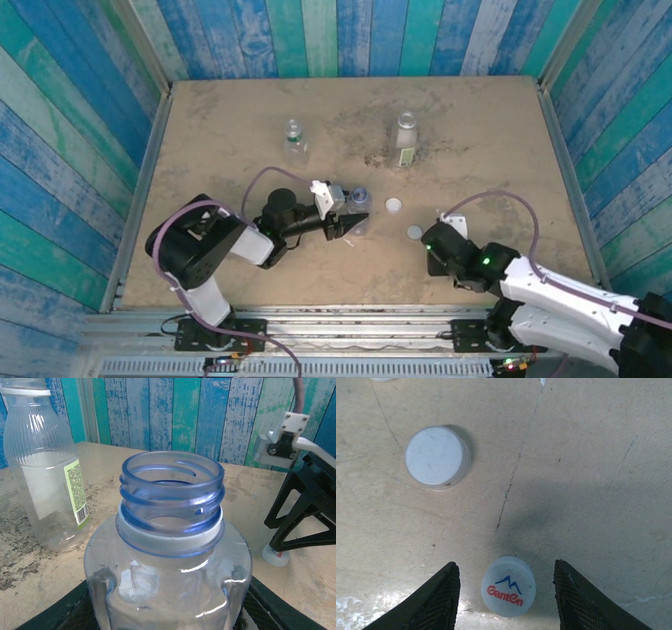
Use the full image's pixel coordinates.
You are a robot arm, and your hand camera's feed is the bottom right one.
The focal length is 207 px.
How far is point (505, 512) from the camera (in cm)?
13.1
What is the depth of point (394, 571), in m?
0.133
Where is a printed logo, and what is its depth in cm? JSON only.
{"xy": [508, 586], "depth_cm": 11.4}
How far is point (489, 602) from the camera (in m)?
0.114
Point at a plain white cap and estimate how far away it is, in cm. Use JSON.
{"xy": [436, 457], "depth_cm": 12.6}
